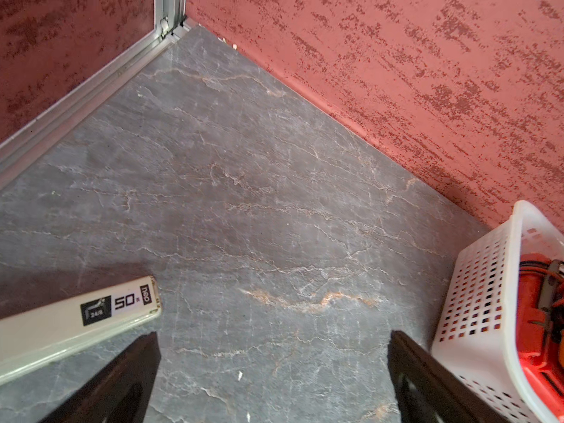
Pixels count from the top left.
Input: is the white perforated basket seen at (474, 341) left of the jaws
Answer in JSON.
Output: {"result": false}
